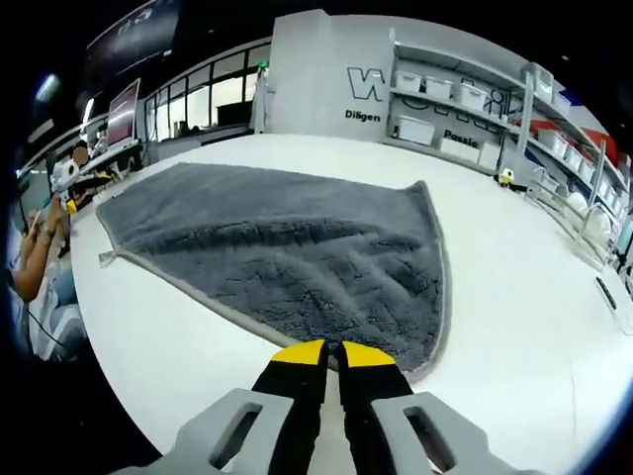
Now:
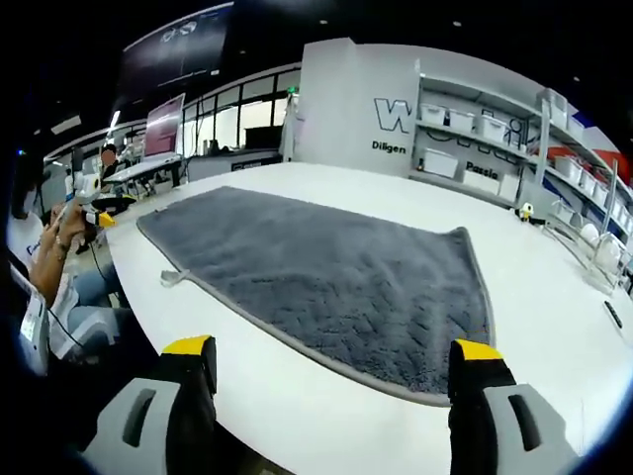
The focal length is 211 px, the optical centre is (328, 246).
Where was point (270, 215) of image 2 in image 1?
[210, 183]
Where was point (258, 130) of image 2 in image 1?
[230, 106]
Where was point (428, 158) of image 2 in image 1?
[404, 126]
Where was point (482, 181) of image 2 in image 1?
[461, 149]
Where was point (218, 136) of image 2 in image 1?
[189, 116]
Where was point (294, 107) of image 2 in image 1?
[264, 80]
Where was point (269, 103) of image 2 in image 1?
[240, 79]
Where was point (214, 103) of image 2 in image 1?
[185, 85]
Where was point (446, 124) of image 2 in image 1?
[422, 91]
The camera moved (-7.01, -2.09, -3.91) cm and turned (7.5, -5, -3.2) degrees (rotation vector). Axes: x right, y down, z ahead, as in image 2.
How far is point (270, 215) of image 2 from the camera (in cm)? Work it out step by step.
In image 1: (210, 183)
Lens distortion: too large to triangulate
Depth ≈ 40.9 cm
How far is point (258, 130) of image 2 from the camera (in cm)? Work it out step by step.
In image 1: (230, 106)
Lens distortion: too large to triangulate
Depth ≈ 355.6 cm
